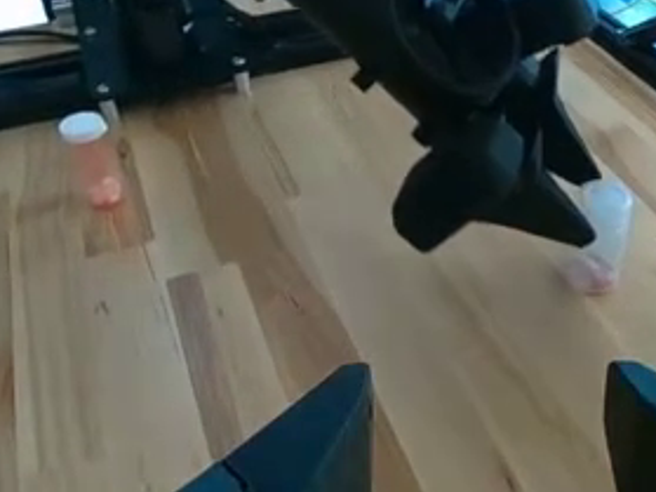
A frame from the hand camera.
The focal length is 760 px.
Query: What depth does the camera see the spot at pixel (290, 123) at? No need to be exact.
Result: 59 centimetres
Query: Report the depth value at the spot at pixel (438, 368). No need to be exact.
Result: 40 centimetres
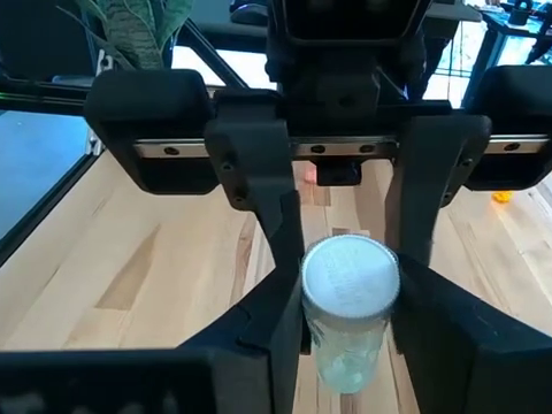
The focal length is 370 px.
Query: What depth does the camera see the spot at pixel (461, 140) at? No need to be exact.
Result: 13 centimetres
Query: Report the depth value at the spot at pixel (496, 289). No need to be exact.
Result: 36 centimetres
